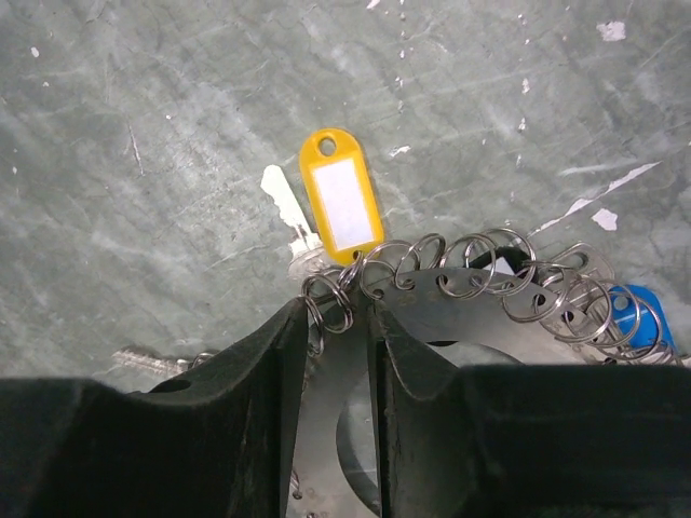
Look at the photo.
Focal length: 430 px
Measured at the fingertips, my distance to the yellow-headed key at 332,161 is 5.0 cm.
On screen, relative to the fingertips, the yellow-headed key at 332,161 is higher.
